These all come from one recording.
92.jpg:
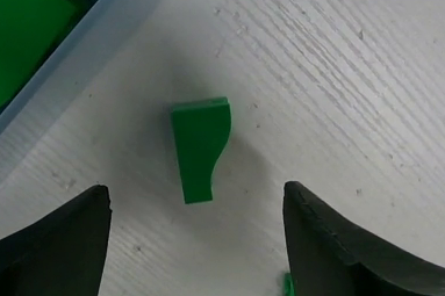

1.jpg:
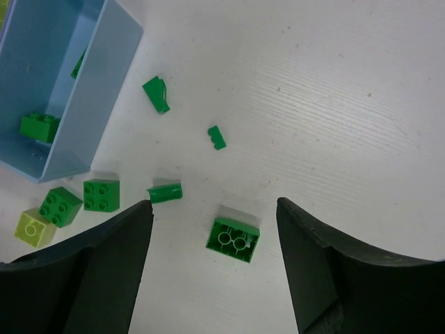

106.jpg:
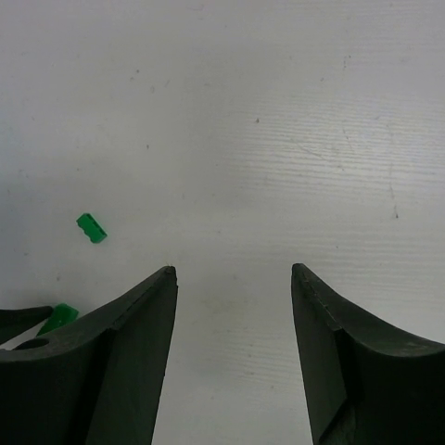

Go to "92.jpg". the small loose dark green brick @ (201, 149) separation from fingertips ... 1.5cm.
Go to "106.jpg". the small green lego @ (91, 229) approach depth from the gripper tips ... 10.0cm.
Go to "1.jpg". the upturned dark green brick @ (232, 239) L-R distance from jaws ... 1.4cm to the right.
